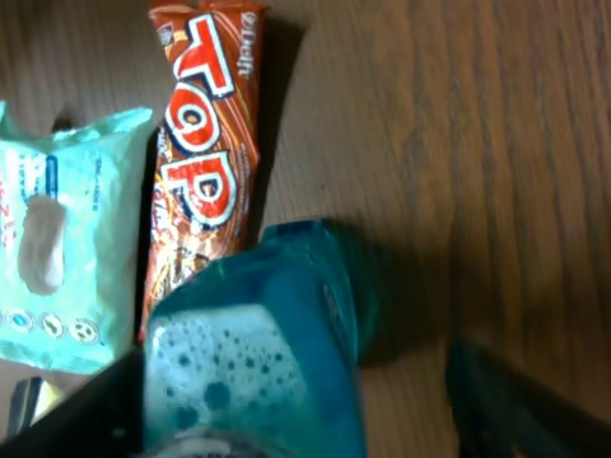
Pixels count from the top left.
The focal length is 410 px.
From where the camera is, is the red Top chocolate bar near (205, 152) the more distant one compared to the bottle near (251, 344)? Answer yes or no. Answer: yes
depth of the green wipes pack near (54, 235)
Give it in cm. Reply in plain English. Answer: The z-distance from the camera to the green wipes pack near (54, 235) is 16.9 cm.
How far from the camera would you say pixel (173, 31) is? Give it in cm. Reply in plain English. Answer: Measured from the camera, pixel (173, 31) is 16.6 cm away.
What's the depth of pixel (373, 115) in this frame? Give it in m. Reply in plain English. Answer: From where the picture was taken, pixel (373, 115) is about 0.187 m away.
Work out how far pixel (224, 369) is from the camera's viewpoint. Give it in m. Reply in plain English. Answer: From where the picture was taken, pixel (224, 369) is about 0.070 m away.
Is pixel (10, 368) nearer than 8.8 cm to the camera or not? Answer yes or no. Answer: no
